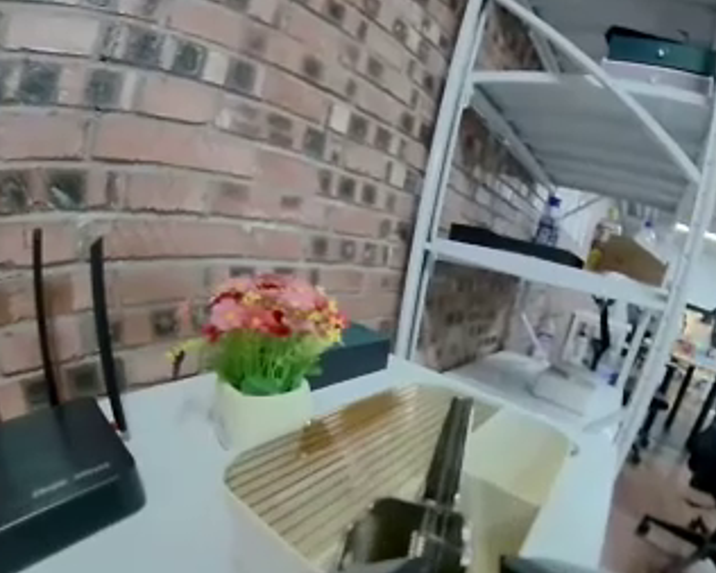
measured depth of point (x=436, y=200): 31.4 inches
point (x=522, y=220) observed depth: 52.3 inches
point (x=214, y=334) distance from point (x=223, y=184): 11.2 inches
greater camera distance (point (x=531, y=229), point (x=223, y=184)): point (x=531, y=229)
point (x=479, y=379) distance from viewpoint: 40.2 inches
